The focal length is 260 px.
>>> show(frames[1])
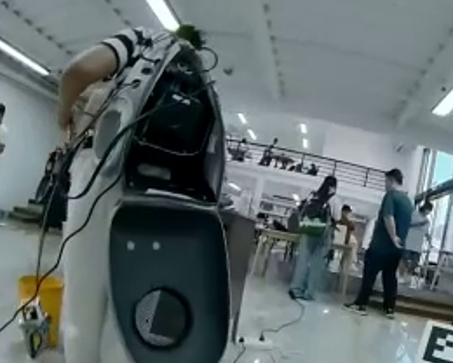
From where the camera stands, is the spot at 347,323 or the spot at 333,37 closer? Going with the spot at 347,323.
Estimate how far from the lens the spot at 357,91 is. I'd estimate 3.35 m.
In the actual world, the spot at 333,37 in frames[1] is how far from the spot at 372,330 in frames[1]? Estimated: 3.03 m.
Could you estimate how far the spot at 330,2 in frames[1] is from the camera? Around 2.22 m.
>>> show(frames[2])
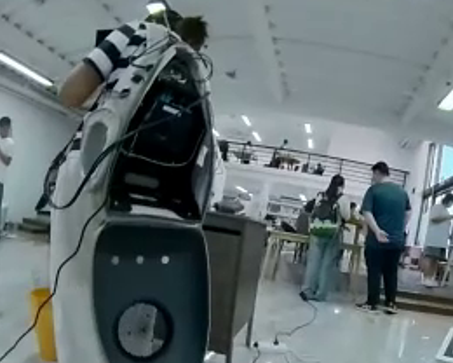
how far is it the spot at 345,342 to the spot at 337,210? Estimated: 1.46 m.
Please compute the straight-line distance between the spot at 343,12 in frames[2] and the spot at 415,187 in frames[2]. It comes to 3.28 m.
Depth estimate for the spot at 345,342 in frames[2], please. Roughly 1.49 m from the viewpoint.
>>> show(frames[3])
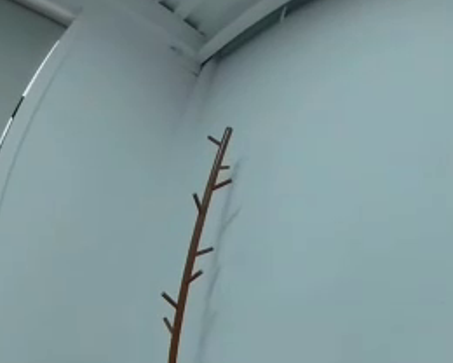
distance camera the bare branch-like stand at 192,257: Estimated at 1.07 m.
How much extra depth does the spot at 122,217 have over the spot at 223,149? The spot at 122,217 is 0.39 m farther back.
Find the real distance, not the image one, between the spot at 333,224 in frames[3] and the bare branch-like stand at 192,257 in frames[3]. It's about 0.58 m.
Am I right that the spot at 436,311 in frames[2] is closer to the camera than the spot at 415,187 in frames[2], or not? yes
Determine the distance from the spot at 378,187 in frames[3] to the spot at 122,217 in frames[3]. 1.42 m or so.
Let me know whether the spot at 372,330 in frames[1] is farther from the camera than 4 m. no
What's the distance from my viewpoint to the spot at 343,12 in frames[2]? It's roughly 2.27 m from the lens.
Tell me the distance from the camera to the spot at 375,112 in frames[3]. It's 0.83 m away.
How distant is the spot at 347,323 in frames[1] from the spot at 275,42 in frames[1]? Close to 3.21 m.
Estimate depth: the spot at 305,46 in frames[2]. I'd say 2.96 m.
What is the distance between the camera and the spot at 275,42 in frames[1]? I'd estimate 3.11 m.
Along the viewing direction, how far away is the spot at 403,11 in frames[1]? 1.89 m or so.
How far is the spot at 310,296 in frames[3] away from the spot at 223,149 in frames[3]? I get 0.75 m.
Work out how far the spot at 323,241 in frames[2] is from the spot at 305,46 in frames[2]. Somewhere around 2.28 m.
